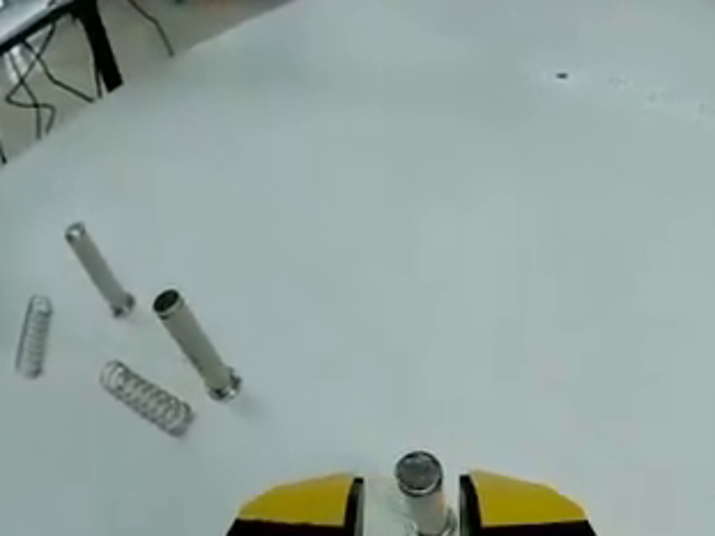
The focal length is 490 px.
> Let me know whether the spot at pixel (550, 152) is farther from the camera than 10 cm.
yep
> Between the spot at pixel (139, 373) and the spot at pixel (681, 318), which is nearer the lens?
the spot at pixel (681, 318)
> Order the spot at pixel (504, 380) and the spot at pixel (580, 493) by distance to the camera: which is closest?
the spot at pixel (580, 493)
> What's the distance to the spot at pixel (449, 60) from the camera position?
42.2 cm
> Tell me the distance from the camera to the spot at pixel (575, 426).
16.2 cm
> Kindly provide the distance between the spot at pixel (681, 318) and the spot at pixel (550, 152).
14.6 cm
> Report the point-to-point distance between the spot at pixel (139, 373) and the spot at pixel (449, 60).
37.2 cm
